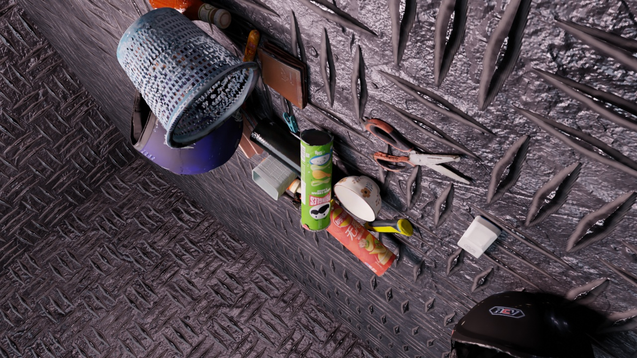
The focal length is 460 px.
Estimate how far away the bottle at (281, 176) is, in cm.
132.0
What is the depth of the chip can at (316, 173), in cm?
99.9
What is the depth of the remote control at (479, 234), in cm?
83.1
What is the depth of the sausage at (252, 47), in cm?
90.7
